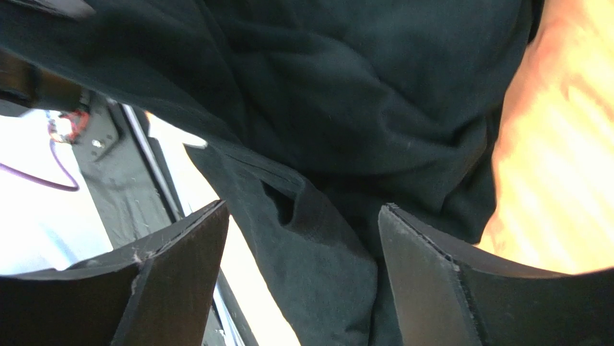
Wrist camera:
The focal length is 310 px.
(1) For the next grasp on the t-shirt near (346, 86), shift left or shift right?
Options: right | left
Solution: right
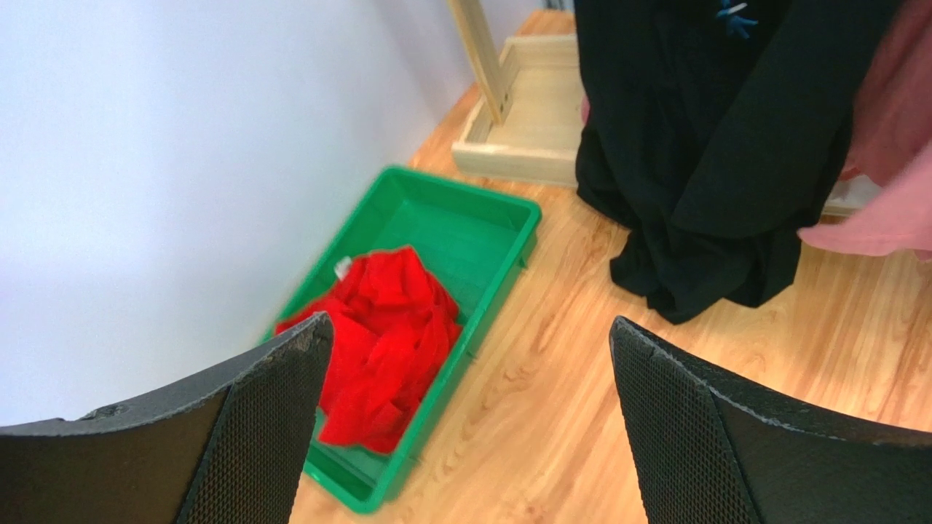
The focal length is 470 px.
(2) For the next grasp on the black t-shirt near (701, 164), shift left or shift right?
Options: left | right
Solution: right
